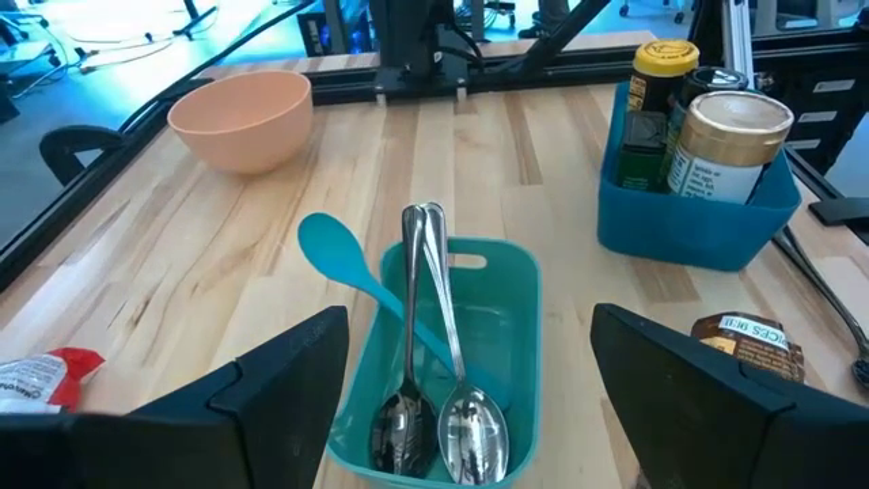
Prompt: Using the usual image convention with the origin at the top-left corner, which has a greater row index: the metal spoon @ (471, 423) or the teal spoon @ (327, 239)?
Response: the metal spoon

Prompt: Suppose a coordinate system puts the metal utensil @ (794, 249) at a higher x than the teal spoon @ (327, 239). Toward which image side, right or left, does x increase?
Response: right

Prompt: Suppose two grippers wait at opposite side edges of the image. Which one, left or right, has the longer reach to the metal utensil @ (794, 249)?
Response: left

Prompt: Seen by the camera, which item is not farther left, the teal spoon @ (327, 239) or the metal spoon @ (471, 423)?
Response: the metal spoon

